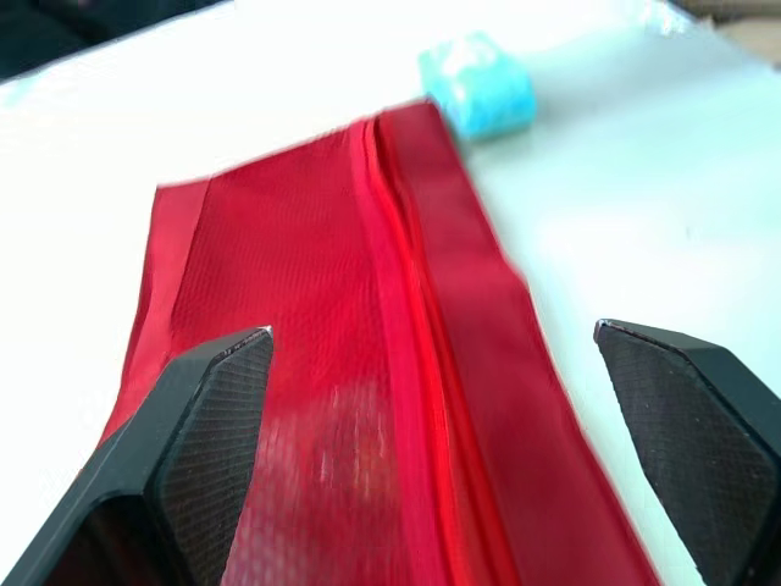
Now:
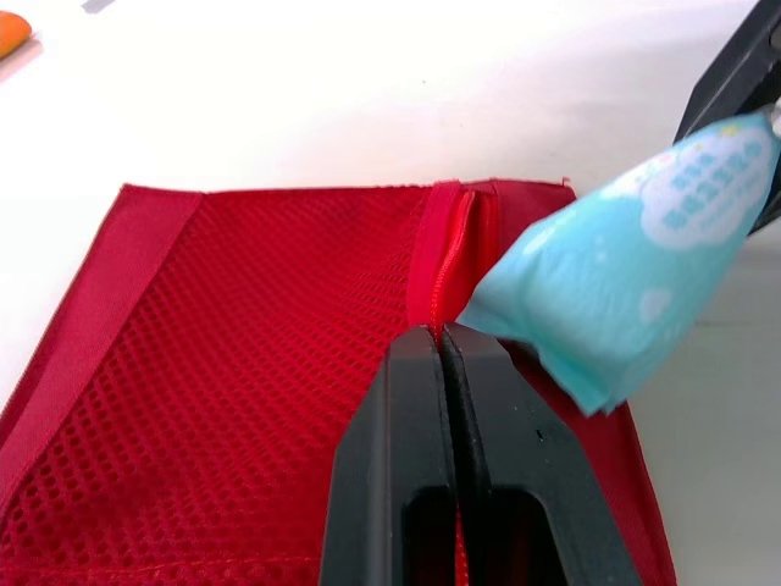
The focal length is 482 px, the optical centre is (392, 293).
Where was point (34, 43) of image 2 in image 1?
out of view
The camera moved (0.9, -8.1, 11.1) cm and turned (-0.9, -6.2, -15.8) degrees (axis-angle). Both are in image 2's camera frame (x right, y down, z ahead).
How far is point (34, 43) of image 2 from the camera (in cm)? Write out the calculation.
Match in image 1: out of view, so can't triangulate
Depth ≈ 41.3 cm
